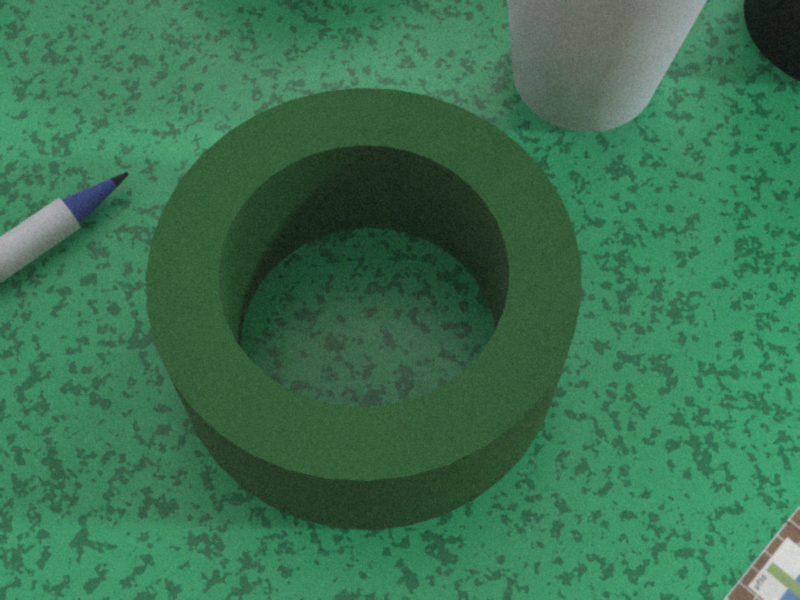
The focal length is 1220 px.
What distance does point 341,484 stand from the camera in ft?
0.981

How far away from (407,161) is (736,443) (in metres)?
0.123

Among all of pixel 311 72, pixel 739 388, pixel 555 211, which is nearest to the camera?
pixel 555 211

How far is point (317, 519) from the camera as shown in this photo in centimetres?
33.5

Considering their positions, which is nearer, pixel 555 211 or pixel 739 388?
pixel 555 211

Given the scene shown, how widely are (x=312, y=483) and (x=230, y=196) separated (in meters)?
0.081

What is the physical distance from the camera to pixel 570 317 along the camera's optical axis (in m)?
0.313

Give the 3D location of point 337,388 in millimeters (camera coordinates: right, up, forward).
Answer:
(-18, -26, 356)

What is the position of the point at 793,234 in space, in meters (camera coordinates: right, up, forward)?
(0.121, 0.020, 0.377)

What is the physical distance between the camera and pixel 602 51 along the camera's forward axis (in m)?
0.344

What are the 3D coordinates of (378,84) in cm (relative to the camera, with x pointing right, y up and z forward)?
(-0.7, 7.1, 40.1)

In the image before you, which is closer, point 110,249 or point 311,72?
point 110,249

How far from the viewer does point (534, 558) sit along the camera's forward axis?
1.099 feet

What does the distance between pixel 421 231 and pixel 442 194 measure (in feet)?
0.095

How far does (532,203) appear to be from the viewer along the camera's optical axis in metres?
0.327

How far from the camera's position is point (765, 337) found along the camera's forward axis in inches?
14.27

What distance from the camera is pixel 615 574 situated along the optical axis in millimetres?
333

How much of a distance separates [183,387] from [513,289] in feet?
0.288

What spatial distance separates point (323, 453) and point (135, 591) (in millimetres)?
76

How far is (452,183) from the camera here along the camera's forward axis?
13.25 inches

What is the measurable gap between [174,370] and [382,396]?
71 millimetres

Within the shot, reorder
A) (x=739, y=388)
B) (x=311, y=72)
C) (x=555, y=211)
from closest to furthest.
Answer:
(x=555, y=211), (x=739, y=388), (x=311, y=72)

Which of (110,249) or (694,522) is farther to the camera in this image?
(110,249)
